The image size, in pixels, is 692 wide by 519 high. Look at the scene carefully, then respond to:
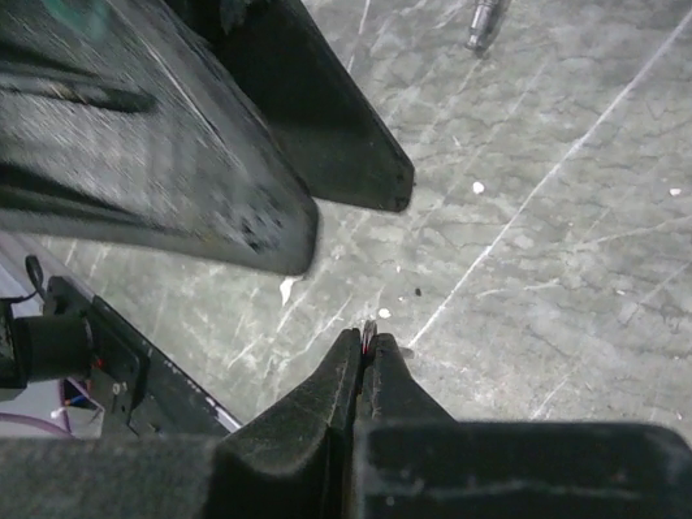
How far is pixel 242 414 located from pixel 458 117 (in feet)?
0.885

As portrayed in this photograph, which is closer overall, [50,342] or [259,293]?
[259,293]

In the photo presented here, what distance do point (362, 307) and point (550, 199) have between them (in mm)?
135

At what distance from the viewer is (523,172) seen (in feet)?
0.934

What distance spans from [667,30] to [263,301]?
0.299 meters

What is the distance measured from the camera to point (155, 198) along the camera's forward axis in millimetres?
99

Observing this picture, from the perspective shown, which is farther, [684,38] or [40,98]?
[684,38]

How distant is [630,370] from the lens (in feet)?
0.813

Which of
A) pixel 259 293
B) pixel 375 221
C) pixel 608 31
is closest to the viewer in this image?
pixel 608 31

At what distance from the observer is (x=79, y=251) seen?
61.1 cm

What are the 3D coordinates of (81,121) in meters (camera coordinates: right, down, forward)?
(-0.044, -0.023, 0.099)

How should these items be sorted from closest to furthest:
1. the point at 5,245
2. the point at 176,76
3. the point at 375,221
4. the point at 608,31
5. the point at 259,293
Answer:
the point at 176,76 → the point at 608,31 → the point at 375,221 → the point at 259,293 → the point at 5,245

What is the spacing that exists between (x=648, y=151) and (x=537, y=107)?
6.0cm

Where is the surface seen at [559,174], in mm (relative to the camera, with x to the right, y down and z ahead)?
(106, -42, 272)

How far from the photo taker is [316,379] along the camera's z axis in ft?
0.350

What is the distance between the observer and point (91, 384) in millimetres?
565

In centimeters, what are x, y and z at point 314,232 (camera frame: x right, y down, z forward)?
(-0.5, -0.4, 9.3)

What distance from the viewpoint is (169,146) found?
95mm

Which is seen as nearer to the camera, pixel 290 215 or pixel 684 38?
pixel 290 215

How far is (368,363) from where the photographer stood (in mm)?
115

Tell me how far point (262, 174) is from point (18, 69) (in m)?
0.045

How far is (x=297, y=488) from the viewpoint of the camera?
0.044 m
